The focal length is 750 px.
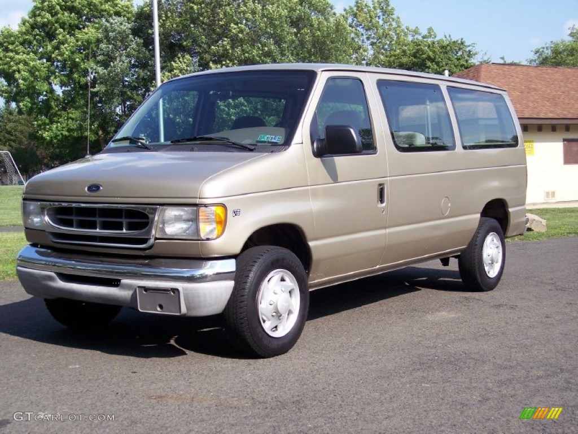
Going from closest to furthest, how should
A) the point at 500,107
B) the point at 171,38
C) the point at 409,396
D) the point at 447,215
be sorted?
the point at 409,396 < the point at 447,215 < the point at 500,107 < the point at 171,38

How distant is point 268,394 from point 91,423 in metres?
1.07

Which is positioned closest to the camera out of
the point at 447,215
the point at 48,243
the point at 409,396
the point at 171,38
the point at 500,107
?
the point at 409,396

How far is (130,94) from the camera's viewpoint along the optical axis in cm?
4116

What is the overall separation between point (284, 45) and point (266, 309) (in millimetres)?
35927

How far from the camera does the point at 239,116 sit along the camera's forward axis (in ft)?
19.9

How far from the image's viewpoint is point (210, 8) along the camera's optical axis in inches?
1590

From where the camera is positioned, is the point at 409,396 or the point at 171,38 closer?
the point at 409,396

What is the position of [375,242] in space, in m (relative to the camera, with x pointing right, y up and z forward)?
(0.73, -0.21, 6.38)

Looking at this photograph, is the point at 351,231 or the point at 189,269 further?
the point at 351,231

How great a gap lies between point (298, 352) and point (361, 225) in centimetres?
126

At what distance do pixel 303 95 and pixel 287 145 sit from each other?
524 mm

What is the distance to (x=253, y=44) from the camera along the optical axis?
39.7m

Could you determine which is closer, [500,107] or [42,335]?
[42,335]

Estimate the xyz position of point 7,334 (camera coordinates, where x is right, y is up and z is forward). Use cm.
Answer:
(-229, -96, 610)

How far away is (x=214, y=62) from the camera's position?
40.6 metres

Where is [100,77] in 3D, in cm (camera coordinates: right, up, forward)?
(-1028, 760, 4100)

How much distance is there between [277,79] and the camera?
20.2 feet

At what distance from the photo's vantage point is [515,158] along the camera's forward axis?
8.52 m

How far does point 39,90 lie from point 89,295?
4451 cm

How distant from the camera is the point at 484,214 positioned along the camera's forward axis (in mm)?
8383

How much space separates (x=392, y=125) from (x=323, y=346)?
2.13 metres

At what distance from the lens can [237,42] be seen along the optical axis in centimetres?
3972
